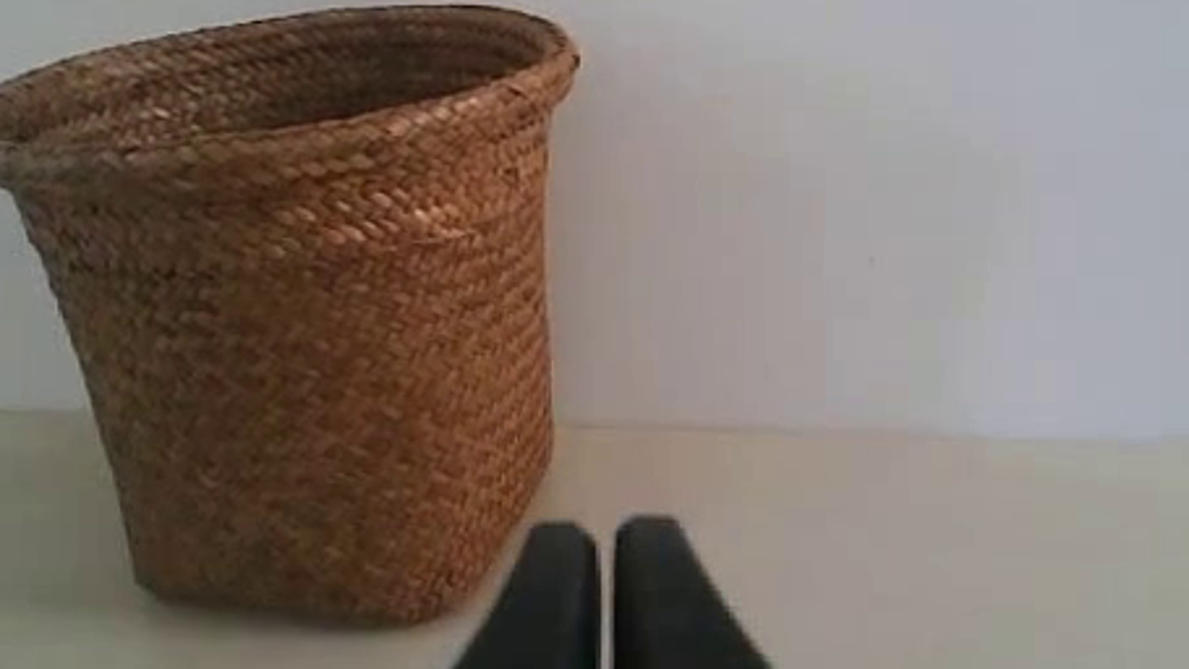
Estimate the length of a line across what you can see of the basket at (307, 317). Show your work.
Actual size ≈ 27.6 cm
Edge pixels: (263, 22), (263, 612)
Size in pixels = 612 - 22 = 590 px
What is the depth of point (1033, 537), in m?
0.603
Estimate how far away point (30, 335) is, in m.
0.747
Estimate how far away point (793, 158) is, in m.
0.637
